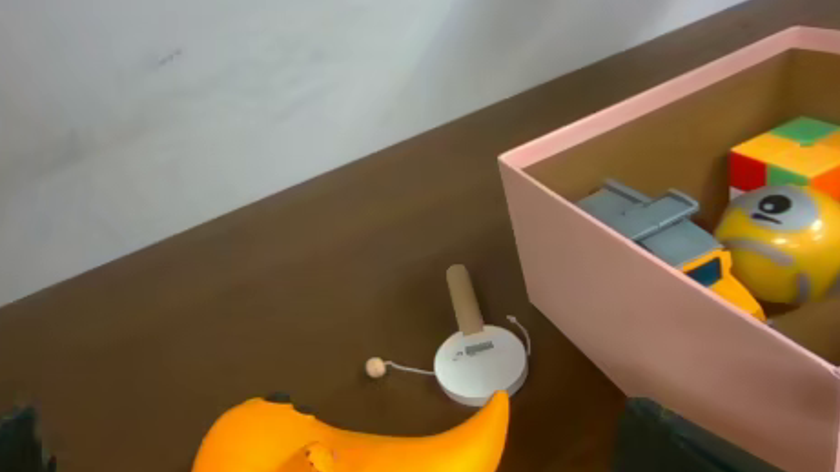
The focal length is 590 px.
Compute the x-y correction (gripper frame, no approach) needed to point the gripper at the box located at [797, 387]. It's 5.5 inches to the right and 1.9 inches down.
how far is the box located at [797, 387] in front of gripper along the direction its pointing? Close to 2.6 inches.
